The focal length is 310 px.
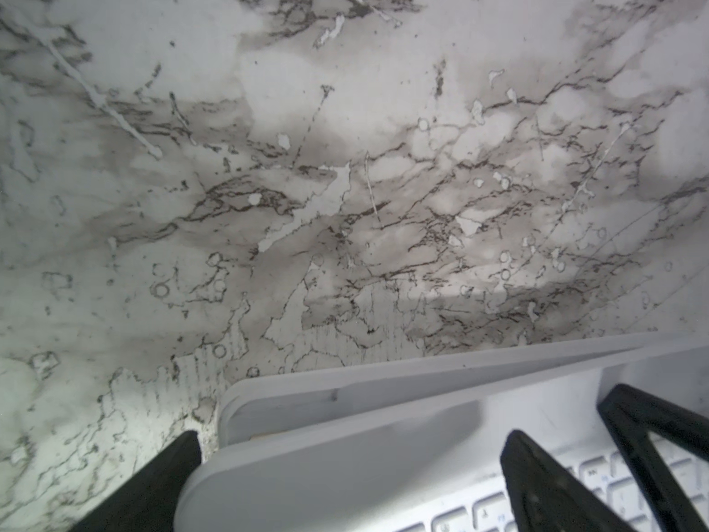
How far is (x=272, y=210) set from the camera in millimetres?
119

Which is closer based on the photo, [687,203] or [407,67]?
[407,67]

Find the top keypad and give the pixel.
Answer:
[374, 462]

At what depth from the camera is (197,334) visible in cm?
11.7

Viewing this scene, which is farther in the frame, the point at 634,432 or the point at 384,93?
the point at 384,93

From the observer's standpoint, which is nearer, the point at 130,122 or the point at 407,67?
the point at 130,122

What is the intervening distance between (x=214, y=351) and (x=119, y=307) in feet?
0.12

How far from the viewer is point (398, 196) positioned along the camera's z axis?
132 millimetres

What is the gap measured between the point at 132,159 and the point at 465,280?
142 mm

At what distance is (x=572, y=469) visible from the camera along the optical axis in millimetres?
105

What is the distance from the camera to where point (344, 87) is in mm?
121

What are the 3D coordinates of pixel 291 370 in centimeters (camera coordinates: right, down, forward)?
(-2.7, 4.2, 12.8)

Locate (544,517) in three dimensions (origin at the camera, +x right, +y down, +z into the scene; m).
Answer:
(0.046, 0.058, 0.074)

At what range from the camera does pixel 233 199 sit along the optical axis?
115 millimetres

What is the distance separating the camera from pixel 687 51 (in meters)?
0.16

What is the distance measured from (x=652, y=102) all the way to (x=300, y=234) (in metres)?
0.19

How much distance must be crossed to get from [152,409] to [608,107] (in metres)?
0.24

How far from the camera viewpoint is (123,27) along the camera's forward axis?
101 mm
